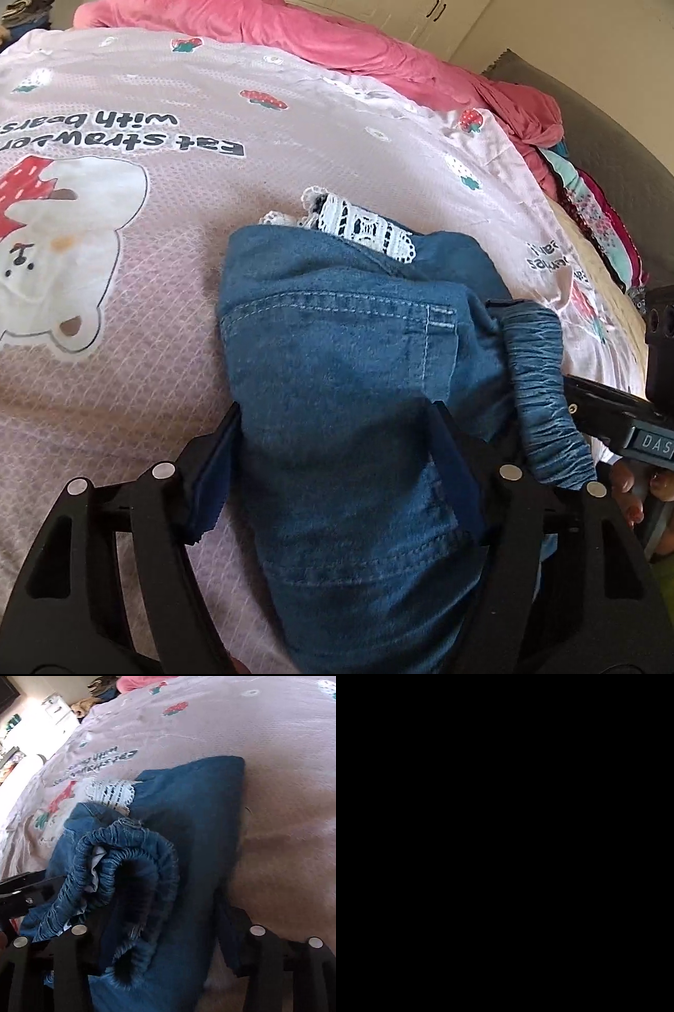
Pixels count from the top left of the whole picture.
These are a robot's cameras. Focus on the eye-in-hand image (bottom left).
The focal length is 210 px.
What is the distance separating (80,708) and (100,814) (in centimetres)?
177.6

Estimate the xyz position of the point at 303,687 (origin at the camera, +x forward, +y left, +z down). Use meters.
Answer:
(0.197, -0.213, -0.246)

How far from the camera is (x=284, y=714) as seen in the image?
0.186 meters

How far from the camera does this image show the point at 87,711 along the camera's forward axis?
1393 mm

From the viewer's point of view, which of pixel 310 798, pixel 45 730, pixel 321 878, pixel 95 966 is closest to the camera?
pixel 95 966

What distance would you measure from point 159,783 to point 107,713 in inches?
26.00

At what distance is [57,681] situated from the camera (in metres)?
1.397

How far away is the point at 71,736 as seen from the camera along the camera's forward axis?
698 mm

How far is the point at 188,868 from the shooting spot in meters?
0.113

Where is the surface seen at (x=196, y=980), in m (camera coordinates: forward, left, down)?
(0.089, -0.015, 0.071)

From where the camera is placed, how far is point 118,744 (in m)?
0.350

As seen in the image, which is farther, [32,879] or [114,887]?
[32,879]

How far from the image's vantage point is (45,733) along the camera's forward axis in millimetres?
1198

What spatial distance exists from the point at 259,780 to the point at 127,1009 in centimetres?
19.5

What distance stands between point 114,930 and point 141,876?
3.2cm

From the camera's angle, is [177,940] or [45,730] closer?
[177,940]

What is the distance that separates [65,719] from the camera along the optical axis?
4.262 ft
